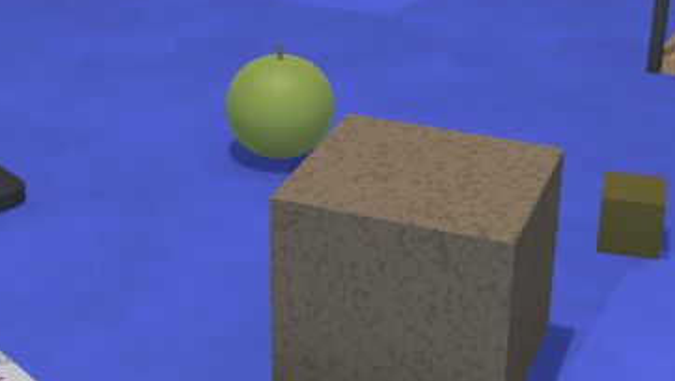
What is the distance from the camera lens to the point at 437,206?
19.60 inches

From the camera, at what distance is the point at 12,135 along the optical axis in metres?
0.759

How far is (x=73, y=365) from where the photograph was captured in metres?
0.555

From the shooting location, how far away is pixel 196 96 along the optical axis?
0.814 metres

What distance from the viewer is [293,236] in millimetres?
508
